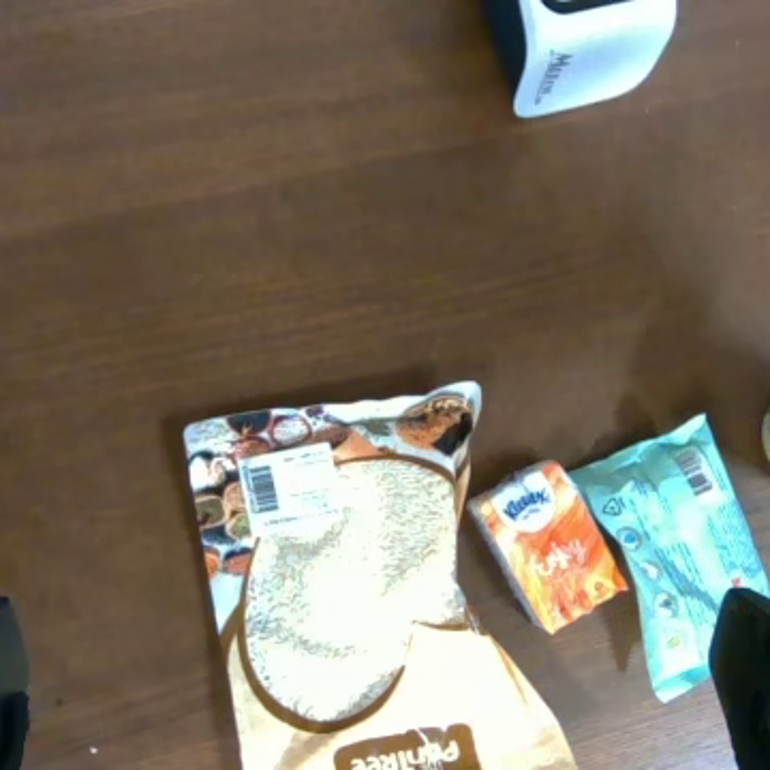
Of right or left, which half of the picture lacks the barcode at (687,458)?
left
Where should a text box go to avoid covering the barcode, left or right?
left
